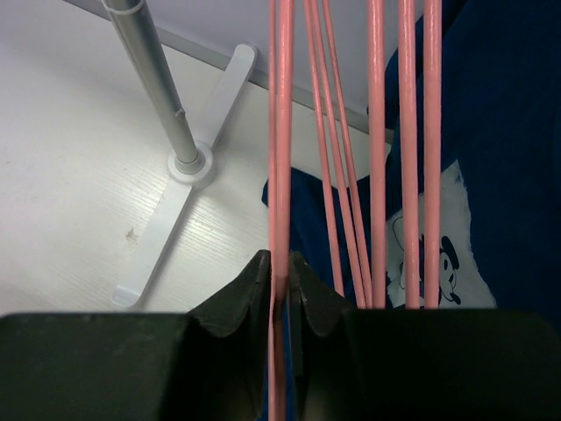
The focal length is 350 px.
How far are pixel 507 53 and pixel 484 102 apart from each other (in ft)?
0.115

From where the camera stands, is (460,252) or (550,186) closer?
(550,186)

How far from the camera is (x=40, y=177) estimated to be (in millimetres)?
433

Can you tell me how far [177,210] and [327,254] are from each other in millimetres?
181

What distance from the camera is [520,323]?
33 millimetres

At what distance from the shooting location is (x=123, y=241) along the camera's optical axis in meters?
0.412

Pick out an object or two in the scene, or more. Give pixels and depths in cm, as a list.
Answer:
- navy garment (509, 132): 21.2 cm

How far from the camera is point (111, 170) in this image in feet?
1.437

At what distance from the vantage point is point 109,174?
1.431 ft

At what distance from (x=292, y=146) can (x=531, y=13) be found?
29.5 centimetres

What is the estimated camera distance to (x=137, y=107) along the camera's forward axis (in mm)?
466

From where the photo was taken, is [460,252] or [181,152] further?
[181,152]

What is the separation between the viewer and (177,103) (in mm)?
291

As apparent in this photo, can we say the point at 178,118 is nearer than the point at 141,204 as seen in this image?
Yes

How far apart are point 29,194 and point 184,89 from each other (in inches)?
9.37

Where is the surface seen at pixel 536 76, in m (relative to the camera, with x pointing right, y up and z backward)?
(0.141, 0.072, -0.185)

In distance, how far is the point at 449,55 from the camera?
0.264m

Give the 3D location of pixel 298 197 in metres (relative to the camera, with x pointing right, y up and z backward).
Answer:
(0.025, 0.014, -0.412)
